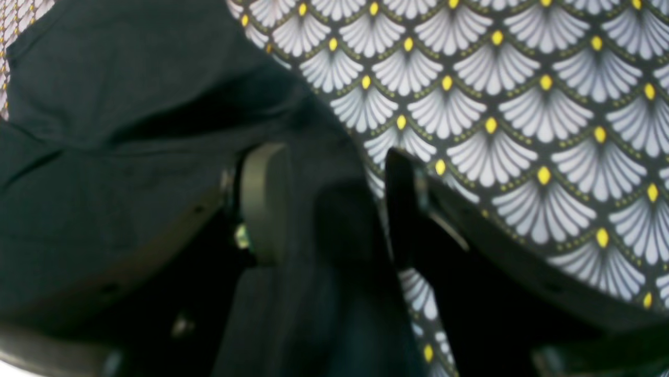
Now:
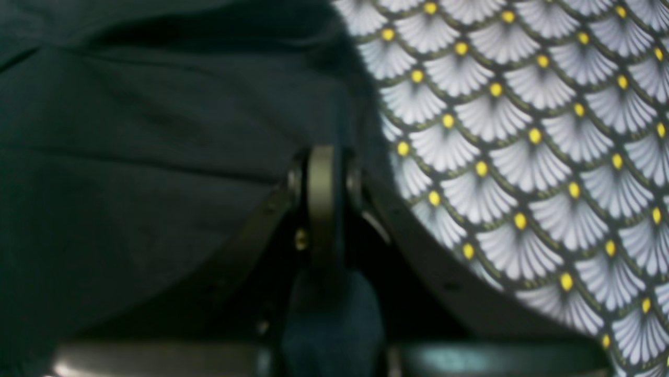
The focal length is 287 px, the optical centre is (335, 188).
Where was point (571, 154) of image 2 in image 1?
[599, 189]
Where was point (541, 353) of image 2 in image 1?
on the gripper
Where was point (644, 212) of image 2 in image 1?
out of view
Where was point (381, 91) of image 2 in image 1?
[363, 145]
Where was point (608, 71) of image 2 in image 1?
[638, 76]
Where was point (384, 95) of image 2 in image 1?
[367, 149]
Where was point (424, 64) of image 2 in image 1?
[406, 107]
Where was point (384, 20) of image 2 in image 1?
[358, 67]
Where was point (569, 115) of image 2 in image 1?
[592, 141]
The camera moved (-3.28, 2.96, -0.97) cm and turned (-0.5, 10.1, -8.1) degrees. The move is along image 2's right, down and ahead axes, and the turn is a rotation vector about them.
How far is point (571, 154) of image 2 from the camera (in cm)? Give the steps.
Same point in image 1: (599, 189)
Lens distortion: small
Corrected for the turn = (599, 189) rotated by (0.5, -10.1, 8.1) degrees = (516, 216)
Shift in y = 216 - 154 = 62 px
Pixels from centre = 216 - 188 = 28 px
Depth = (focal length * move down - pixels from centre * move ahead) / shift = (287 * 2.96 - 28 * (-0.97)) / 62 = (849.52 - (-27.16)) / 62 = 876.68 / 62 = 14.1 cm
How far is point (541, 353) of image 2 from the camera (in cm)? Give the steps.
Same point in image 1: it moves with the camera, so can't triangulate
Estimated depth: about 3.8 cm
